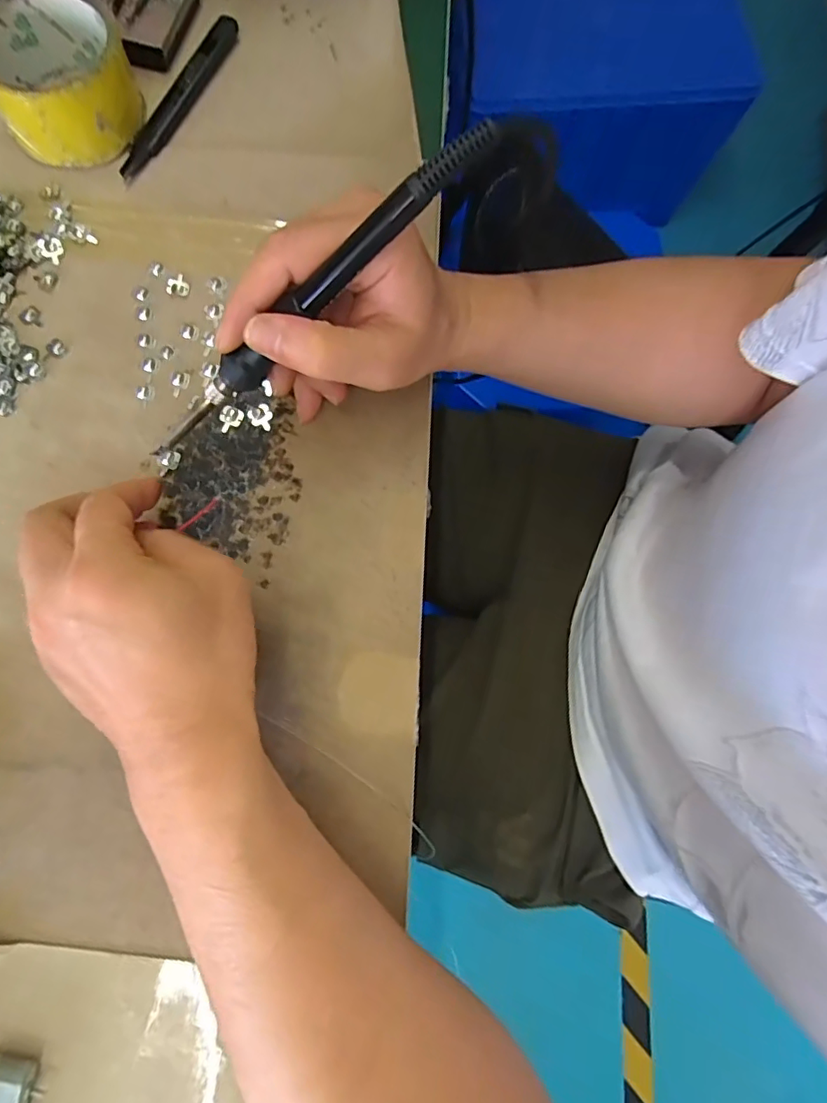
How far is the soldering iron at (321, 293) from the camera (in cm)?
23.9
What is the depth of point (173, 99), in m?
0.352
